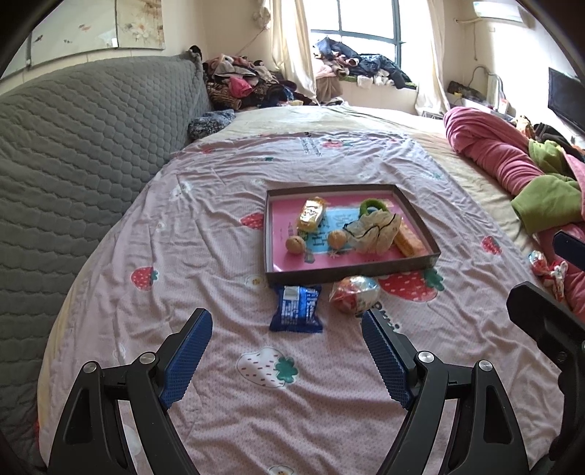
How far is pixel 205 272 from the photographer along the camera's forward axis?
37.0 cm

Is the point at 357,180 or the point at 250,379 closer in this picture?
the point at 250,379

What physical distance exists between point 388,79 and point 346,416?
3.367 meters

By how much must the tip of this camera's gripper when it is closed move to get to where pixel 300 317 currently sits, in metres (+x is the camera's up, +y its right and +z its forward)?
(-0.057, 0.014, 0.162)

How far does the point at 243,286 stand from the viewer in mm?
352

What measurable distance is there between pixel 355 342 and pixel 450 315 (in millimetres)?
163

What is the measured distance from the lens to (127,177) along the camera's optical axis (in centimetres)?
59.8

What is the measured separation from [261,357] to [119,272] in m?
0.343

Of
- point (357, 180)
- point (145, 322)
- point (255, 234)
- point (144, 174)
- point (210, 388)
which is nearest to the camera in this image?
point (210, 388)

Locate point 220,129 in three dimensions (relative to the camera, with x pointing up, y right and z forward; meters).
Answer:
(0.667, -0.391, 1.100)

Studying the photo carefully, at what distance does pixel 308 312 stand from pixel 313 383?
9.8cm

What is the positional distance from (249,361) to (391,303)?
8.69 inches

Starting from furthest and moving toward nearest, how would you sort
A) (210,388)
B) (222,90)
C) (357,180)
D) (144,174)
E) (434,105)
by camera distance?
(434,105), (222,90), (144,174), (357,180), (210,388)

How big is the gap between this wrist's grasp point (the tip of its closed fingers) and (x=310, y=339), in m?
0.178

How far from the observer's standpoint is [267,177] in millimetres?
579

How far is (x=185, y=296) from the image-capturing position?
33.2cm

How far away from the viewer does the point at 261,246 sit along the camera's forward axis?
16.54 inches

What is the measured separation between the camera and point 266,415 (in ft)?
0.683

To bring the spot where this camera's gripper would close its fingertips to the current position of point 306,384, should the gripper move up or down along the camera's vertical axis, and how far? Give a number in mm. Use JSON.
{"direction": "down", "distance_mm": 129}

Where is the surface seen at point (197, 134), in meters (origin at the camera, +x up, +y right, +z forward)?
(0.626, -0.508, 1.045)

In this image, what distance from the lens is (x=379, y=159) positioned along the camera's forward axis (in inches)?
25.28

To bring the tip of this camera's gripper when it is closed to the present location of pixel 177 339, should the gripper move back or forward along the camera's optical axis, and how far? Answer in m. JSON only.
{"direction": "back", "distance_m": 0.048}

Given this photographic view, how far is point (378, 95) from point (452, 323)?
10.275 feet

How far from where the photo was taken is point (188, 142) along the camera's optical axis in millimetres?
1036

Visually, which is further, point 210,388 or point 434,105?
point 434,105

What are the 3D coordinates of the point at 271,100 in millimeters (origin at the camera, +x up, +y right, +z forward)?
(1255, -160, 1612)

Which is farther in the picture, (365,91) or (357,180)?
(365,91)
